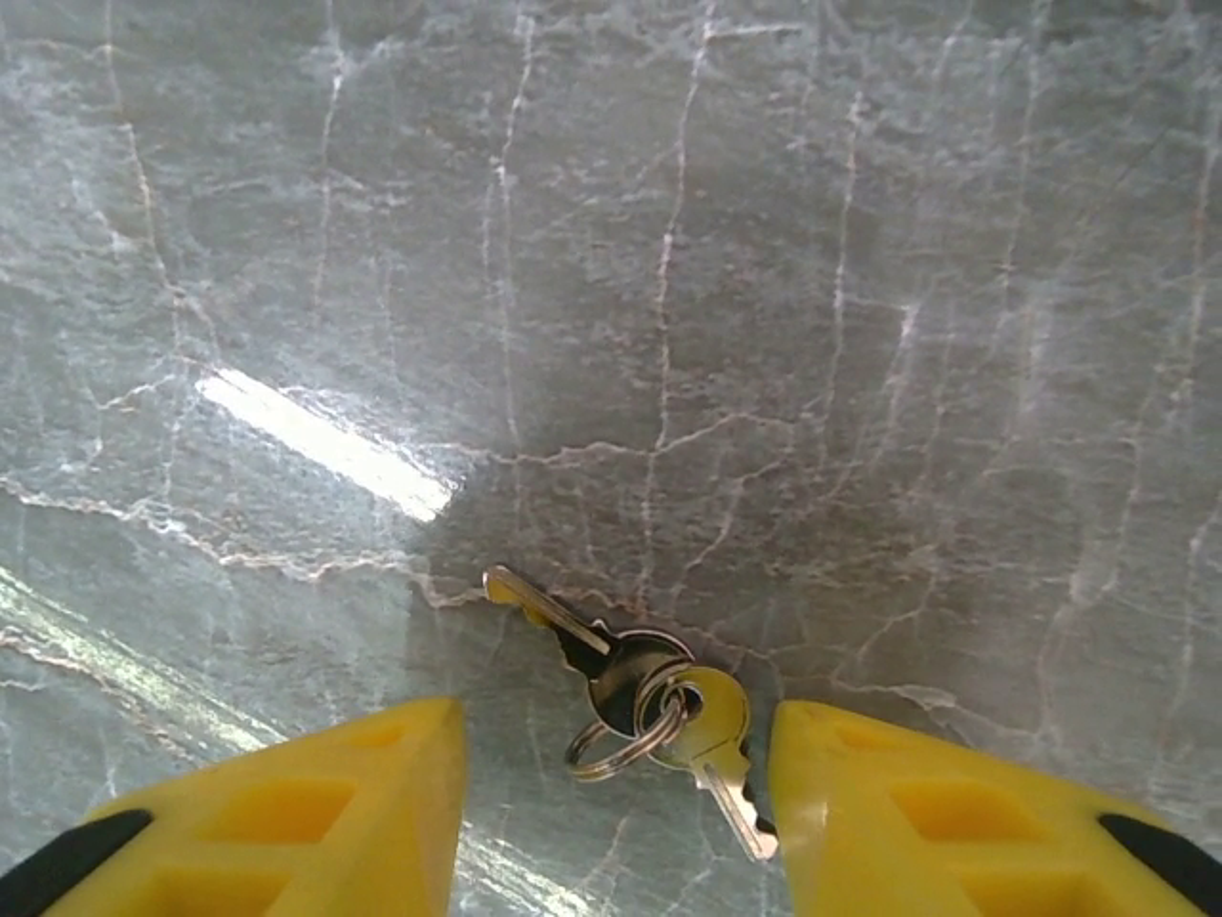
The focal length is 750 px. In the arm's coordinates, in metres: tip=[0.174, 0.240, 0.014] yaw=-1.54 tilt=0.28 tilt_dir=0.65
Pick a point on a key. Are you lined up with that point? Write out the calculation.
Key: pixel (545, 608)
Going straight down, the gripper lands at: (622, 730)
Gap right in the image: about -0.010 m
Gap up in the image: about 0.015 m
Image right, in the arm's axes = (cos(yaw), sin(yaw)) = (cos(-1.54), sin(-1.54)) = (0.031, -1.000)
Image up, in the arm's axes = (-sin(yaw), cos(yaw)) = (1.000, 0.031)
Move = gap right * image right + gap up * image up = -0.010 * (0.031, -1.000) + 0.015 * (1.000, 0.031) = (0.015, 0.010) m
New position = tip + move = (0.174, 0.240) + (0.015, 0.010) = (0.189, 0.250) m
Distance to move = sqrt(0.015^2 + 0.010^2) = 0.018 m
Lined up (within 0.02 m)? 0.018 < 0.02, so yes
